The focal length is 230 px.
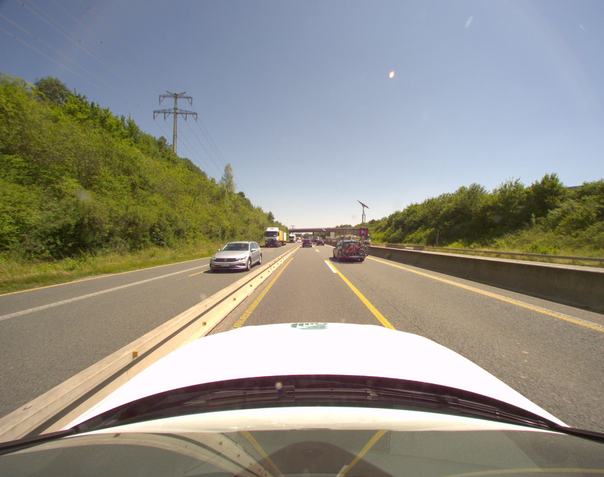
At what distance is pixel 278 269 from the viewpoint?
11.5 meters

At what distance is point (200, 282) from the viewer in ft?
26.4

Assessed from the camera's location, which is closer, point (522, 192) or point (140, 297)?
point (140, 297)

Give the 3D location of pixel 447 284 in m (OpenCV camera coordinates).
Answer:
(4.60, 1.51, 7.33)

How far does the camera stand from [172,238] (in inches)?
811

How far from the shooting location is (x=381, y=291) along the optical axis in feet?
21.0

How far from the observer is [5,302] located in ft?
18.6

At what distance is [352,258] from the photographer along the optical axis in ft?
44.0

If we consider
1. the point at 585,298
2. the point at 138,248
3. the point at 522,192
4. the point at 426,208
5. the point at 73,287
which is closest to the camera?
the point at 585,298

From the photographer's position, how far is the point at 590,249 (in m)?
22.7

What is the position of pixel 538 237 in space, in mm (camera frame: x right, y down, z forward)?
(30797, 18, 29922)

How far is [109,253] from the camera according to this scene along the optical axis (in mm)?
14432

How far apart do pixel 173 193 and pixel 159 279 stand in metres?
17.5

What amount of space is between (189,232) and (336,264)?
63.7ft

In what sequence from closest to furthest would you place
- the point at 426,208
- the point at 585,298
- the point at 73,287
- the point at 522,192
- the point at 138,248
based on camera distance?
the point at 585,298
the point at 73,287
the point at 138,248
the point at 522,192
the point at 426,208

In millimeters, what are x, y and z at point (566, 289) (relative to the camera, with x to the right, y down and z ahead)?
(6144, 1229, 5327)

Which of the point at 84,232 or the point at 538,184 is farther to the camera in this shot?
the point at 538,184

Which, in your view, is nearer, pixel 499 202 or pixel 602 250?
pixel 602 250

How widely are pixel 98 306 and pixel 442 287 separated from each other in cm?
922

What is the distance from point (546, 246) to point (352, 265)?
2902 centimetres

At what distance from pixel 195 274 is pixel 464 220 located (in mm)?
54685

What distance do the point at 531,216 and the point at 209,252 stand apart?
46204 millimetres

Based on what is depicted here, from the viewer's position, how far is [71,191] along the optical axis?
1337 cm
